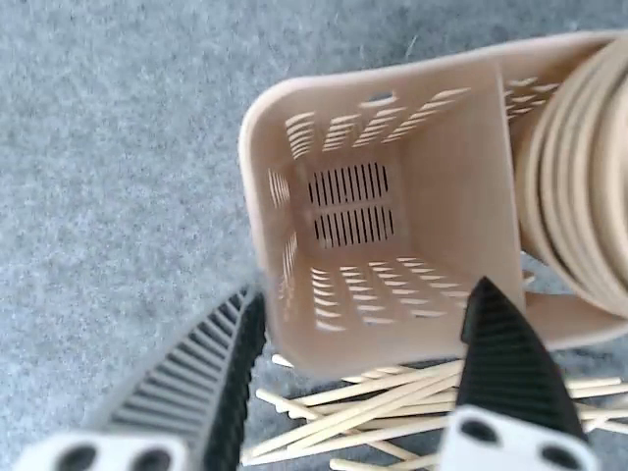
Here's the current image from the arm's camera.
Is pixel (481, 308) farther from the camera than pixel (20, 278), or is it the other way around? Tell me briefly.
Pixel (20, 278) is farther.
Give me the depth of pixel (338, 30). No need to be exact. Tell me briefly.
Depth: 0.27 metres.
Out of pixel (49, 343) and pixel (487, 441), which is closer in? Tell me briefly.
Pixel (487, 441) sits closer.
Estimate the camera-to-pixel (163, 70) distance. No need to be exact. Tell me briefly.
Roughly 0.27 metres from the viewpoint.
